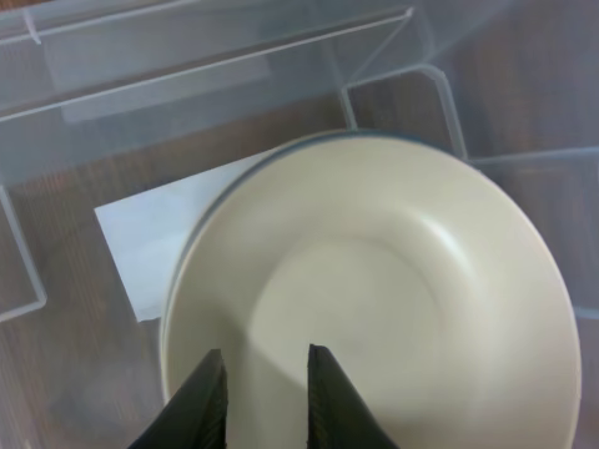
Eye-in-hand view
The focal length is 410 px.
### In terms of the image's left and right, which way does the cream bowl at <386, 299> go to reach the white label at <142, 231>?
left

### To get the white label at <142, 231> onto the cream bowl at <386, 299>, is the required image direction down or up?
down

